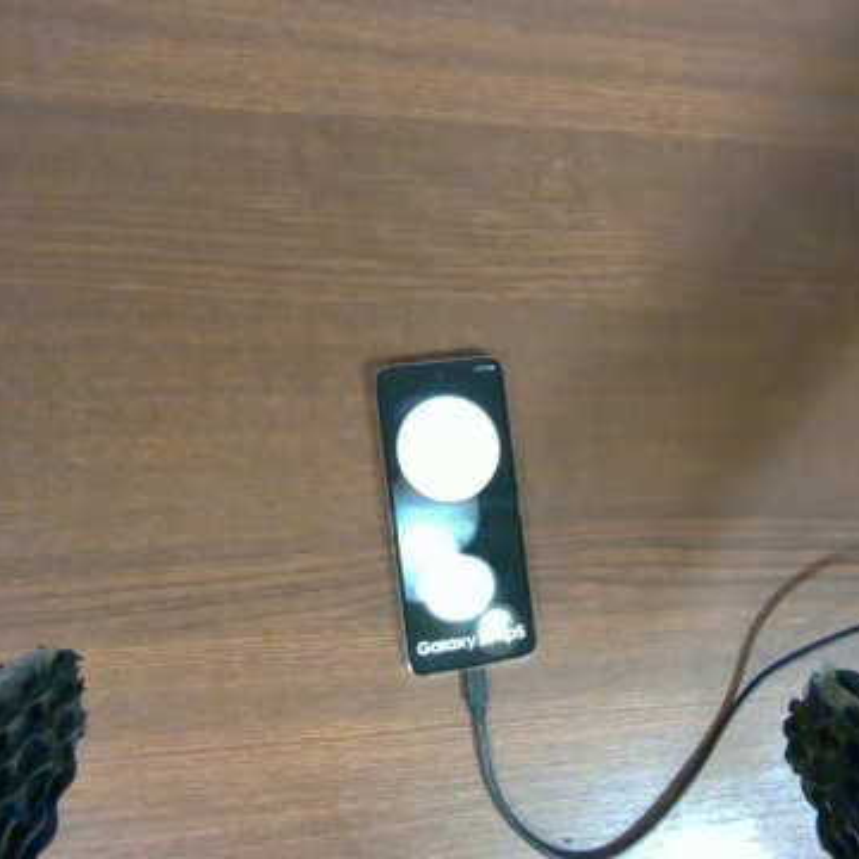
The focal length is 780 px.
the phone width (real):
7.1 centimetres
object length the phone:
16.4 centimetres
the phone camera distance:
41.9 centimetres
